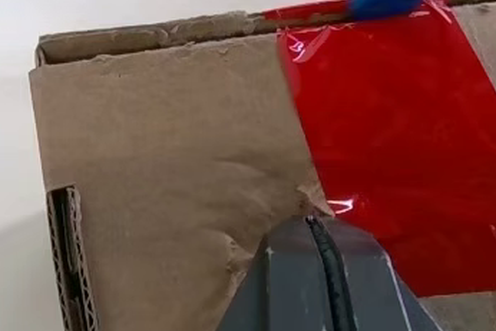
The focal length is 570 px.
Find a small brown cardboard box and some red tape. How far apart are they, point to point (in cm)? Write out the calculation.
Small brown cardboard box: at (177, 159), depth ≈ 10.9 cm
Red tape: at (422, 156), depth ≈ 11.7 cm
Gap in the image plane ≈ 4.9 cm
Depth gap = 11.7 − 10.9 = 0.8 cm
Straight-line distance = √(gap in the image plane² + depth gap²) = √(4.9² + 0.8²) = 5.0 cm
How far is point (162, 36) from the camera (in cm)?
12.3
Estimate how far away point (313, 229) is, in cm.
9.5
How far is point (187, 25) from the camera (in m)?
0.12
